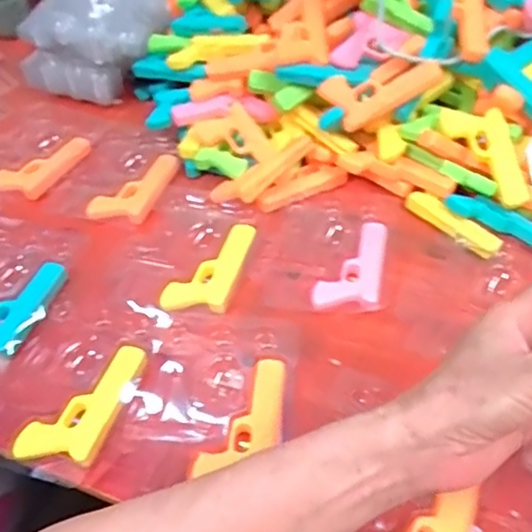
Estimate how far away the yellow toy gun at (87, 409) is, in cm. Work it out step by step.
Endpoints: (14, 459), (144, 351)
True span ≈ 14.0 cm
Apparent span = sqrt((144 - 14)^2 + (459 - 351)^2) = 169 px
Focal length ≈ 570 px
Depth = focal length * true span / apparent span = 570 * 14.0 / 169 = 47.2 cm
